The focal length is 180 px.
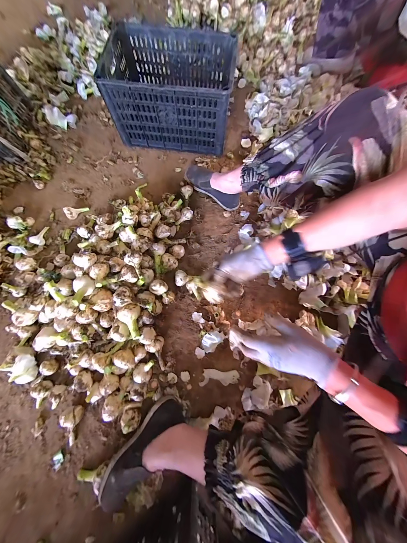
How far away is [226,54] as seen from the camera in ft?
2.177

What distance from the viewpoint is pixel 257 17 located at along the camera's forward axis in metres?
0.759

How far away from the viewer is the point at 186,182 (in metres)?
0.741

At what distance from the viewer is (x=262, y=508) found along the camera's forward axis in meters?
0.292

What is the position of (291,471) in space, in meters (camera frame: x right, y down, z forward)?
(0.151, 0.344, 0.308)

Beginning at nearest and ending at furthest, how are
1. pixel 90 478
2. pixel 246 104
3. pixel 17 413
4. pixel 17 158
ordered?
pixel 90 478 → pixel 17 413 → pixel 17 158 → pixel 246 104

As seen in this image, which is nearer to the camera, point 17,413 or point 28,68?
point 17,413

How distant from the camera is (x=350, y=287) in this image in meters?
0.564

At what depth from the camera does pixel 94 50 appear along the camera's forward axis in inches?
30.49

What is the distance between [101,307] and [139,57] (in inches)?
35.88

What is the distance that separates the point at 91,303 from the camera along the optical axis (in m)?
0.458

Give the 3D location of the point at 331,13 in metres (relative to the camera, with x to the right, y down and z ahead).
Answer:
(0.460, -0.931, 0.645)

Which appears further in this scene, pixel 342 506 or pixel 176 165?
pixel 176 165

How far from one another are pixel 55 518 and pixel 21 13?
81.87 inches

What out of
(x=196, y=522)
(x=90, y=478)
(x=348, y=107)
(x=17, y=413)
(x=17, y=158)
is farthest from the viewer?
(x=17, y=158)

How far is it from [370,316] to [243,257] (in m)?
0.289

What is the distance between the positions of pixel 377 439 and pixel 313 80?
118.0 centimetres

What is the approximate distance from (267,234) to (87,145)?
81.7cm

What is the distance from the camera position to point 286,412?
1.469ft

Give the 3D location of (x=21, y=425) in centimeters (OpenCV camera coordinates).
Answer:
(-51.9, 43.9, 50.8)

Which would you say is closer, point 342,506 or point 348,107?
point 342,506

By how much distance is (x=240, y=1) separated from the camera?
74.8cm

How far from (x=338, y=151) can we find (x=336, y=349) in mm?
528
